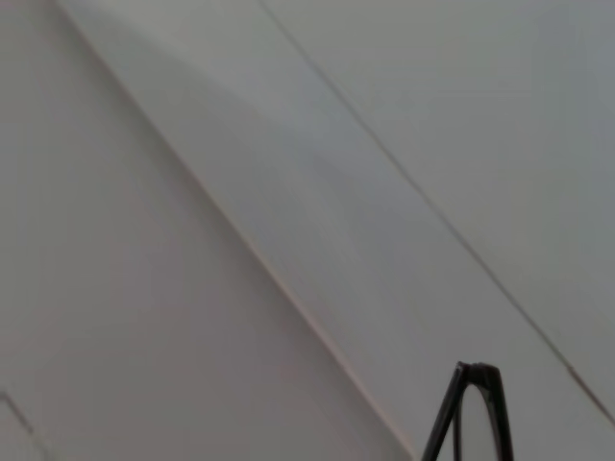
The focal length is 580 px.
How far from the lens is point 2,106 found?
0.780 meters

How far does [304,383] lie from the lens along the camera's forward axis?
2.714ft

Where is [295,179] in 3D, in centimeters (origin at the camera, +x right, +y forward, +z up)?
(-1.8, 57.9, 5.3)

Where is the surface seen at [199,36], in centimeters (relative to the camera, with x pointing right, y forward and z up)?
(-10.4, 53.3, 17.9)

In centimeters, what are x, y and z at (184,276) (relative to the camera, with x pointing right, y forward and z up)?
(-17.9, 80.3, -6.1)

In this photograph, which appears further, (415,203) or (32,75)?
(32,75)

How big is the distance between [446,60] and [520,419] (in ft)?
1.320

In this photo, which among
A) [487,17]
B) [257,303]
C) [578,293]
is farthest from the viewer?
[257,303]

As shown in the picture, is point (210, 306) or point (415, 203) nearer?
point (415, 203)

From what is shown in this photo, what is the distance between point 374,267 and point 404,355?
138 millimetres

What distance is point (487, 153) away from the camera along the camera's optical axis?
38.1 cm

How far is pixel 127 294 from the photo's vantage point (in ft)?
2.524

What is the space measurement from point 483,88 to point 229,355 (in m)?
0.557

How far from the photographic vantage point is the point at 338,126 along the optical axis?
47.6 centimetres

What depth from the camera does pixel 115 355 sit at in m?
0.744

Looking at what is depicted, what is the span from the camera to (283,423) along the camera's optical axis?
31.59 inches

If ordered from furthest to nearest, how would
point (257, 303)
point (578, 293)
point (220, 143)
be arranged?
point (257, 303)
point (220, 143)
point (578, 293)

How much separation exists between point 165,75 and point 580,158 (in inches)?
17.09

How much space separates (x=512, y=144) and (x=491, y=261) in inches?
4.99

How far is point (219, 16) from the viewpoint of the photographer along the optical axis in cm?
49.4

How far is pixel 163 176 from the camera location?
82.5 centimetres

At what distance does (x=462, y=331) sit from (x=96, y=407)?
455mm
